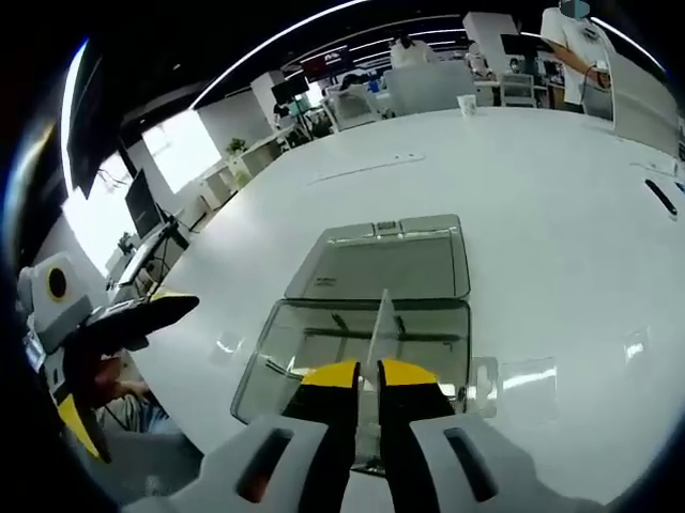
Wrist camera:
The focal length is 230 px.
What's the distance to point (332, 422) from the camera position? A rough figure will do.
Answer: 2 inches
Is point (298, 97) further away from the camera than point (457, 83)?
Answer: yes
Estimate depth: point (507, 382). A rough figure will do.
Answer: 5 inches
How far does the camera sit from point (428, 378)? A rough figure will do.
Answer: 3 inches
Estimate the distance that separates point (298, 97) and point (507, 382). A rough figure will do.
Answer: 177 inches
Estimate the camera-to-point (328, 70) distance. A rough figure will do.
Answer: 79 inches
